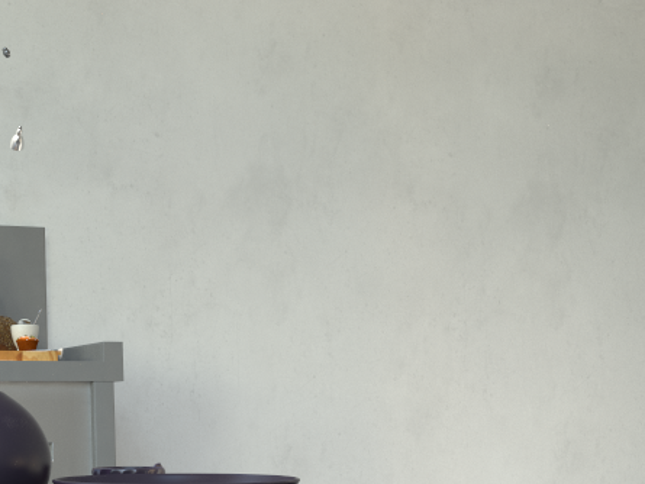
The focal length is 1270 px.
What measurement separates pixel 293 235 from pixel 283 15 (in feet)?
2.36

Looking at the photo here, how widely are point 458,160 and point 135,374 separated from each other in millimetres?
1410

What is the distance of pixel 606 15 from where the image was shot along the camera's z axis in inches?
195

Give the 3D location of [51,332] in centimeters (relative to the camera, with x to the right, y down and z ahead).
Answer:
(-79, 26, 367)

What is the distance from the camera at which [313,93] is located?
168 inches

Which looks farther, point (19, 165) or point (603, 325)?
point (603, 325)

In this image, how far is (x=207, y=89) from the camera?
407 centimetres

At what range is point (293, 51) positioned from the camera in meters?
4.25

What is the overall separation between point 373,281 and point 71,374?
4.72 ft

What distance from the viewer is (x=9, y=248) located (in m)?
3.63

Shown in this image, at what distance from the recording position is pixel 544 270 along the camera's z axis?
466 cm

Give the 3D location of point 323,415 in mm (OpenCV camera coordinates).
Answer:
(-2, 551, 4123)

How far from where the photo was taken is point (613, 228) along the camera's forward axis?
4.85 m

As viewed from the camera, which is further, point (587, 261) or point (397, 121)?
point (587, 261)

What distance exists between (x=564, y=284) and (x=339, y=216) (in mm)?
907

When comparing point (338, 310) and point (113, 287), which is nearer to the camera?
point (113, 287)

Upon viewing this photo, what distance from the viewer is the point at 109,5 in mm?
3924

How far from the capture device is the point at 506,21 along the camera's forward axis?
15.5ft

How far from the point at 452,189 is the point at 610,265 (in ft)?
2.27

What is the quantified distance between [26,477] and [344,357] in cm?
299

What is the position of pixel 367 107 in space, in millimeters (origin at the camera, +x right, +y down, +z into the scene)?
(139, -438, 4371)

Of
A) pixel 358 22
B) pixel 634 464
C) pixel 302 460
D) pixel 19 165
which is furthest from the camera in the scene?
pixel 634 464

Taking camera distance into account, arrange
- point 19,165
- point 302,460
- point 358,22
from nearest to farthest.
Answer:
1. point 19,165
2. point 302,460
3. point 358,22
